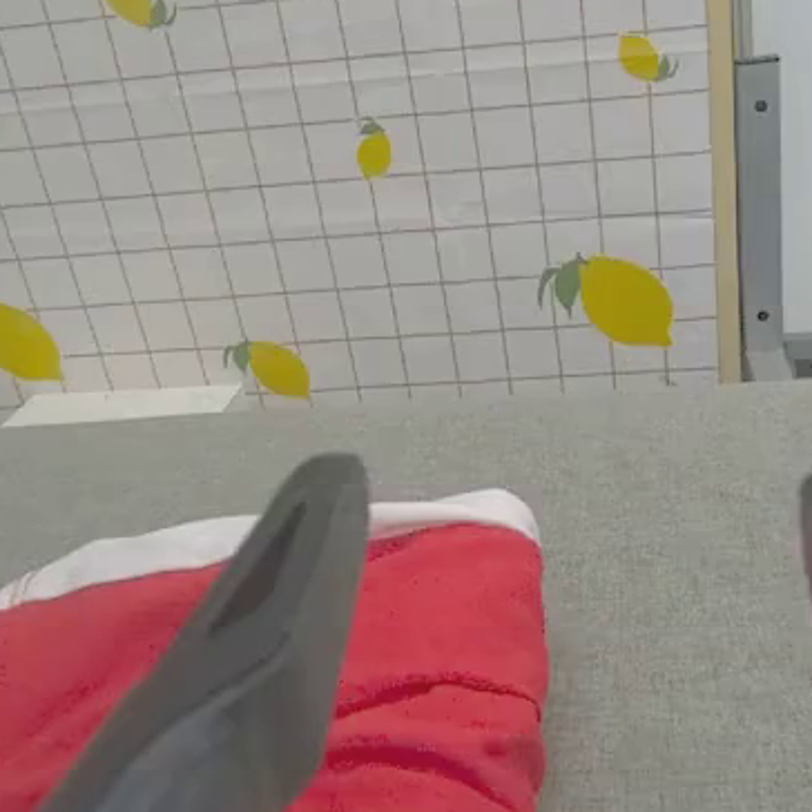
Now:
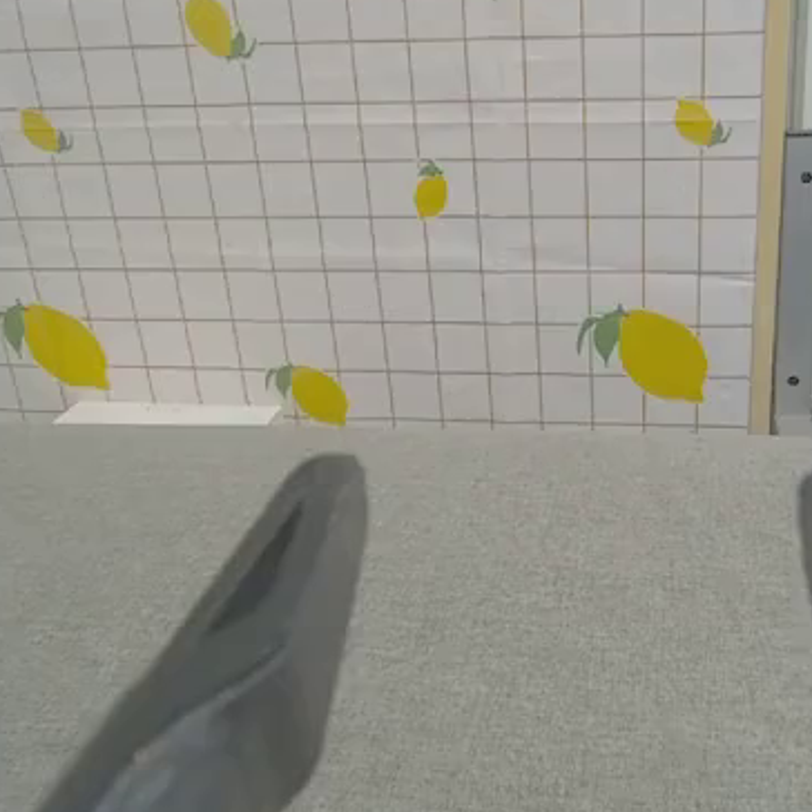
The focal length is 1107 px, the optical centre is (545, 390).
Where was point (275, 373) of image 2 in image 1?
[232, 351]
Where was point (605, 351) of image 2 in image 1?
[567, 302]
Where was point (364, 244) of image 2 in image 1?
[310, 210]
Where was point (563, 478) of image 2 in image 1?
[515, 447]
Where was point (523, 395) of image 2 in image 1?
[487, 353]
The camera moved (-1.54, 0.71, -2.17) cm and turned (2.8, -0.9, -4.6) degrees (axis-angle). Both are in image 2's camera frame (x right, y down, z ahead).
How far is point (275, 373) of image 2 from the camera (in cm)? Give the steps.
In image 1: (232, 351)
Lens distortion: small
With the camera's turn undone = (232, 351) rotated by (-2.8, 0.9, 4.6) degrees = (253, 381)
Parallax in x = 253 - 275 = -22 px
Pixels from centre = 253 - 545 = -292 px
Depth = (focal length × move right - pixels from centre × move ahead) / parallax = (1107 × (-1.54) - (-292) × (-2.17)) / (-22) = (-1704.78 - 633.64) / (-22) = -2338.42 / (-22) = 106.3 cm
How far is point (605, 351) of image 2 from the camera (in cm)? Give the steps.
In image 1: (567, 302)
Lens distortion: small
With the camera's turn undone = (567, 302) rotated by (-2.8, 0.9, 4.6) degrees = (589, 359)
Parallax in x = 589 - 605 = -16 px
Pixels from centre = 589 - 545 = 44 px
Depth = (focal length × move right - pixels from centre × move ahead) / parallax = (1107 × (-1.54) - 44 × (-2.17)) / (-16) = (-1704.78 - (-95.48)) / (-16) = -1609.3 / (-16) = 100.6 cm
